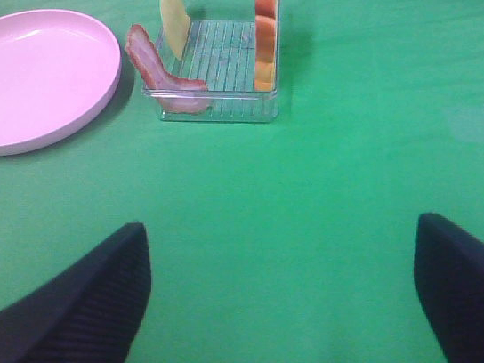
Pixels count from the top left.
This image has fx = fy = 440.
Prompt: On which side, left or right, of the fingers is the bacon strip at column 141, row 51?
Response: Left

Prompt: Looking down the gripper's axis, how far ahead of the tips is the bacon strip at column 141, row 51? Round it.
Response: 0.33 metres

